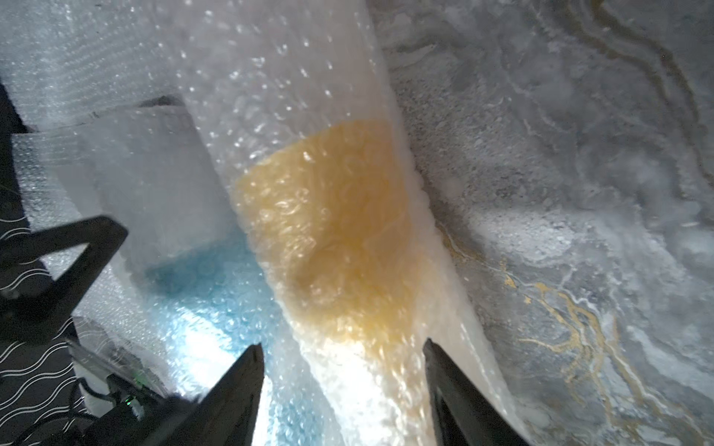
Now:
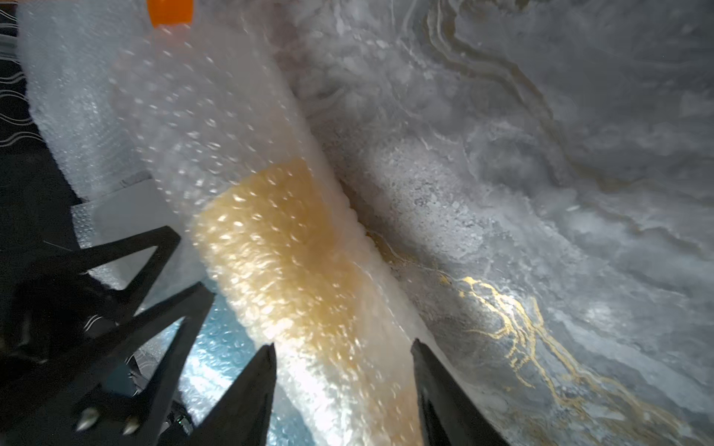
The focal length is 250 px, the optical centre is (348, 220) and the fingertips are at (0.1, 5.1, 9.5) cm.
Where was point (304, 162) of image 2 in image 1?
[388, 123]
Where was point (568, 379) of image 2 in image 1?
[628, 400]
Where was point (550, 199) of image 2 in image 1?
[667, 210]
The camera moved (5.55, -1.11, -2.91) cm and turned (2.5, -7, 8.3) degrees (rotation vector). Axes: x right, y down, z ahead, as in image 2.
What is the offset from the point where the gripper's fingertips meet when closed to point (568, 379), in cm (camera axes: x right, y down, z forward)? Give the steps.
In image 1: (628, 400)
Lens distortion: small
Corrected for the turn = (628, 400) rotated by (-2.5, 7, -8.3) degrees = (752, 397)
Parallax in x = 752 - 568 = 184 px
Pixels from centre = 752 - 348 = 404 px
Depth = (focal length × move right - pixels from centre × move ahead) / parallax = (250 × 5.55 - 404 × (-2.91)) / 184 = (1387.5 - (-1175.64)) / 184 = 2563.14 / 184 = 13.9 cm
Right of the camera ≈ 12.2 cm
Down from the camera ≈ 8.2 cm
Offset = (right, down, depth) - fingertips = (12.2, 8.2, 13.9) - (0.1, 5.1, 9.5) = (12.1, 3.1, 4.4) cm
Between the fingers? no
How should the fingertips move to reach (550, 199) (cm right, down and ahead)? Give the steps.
In image 1: (667, 210)
Lens distortion: small
Corrected for the turn = (667, 210) rotated by (-2.5, 7, -8.3) degrees = (755, 163)
Parallax in x = 755 - 550 = 205 px
Pixels from centre = 755 - 348 = 407 px
Depth = (focal length × move right - pixels from centre × move ahead) / parallax = (250 × 5.55 - 407 × (-2.91)) / 205 = (1387.5 - (-1184.37)) / 205 = 2571.87 / 205 = 12.5 cm
Right of the camera = (x - centre x) × depth / focal length = (550 - 348) × 12.5 / 250 = 10.1 cm
Down from the camera = (y - centre y) × depth / focal length = (199 - 220) × 12.5 / 250 = -1.1 cm
Offset = (right, down, depth) - fingertips = (10.1, -1.1, 12.5) - (0.1, 5.1, 9.5) = (10.0, -6.2, 3.0) cm
Between the fingers? no
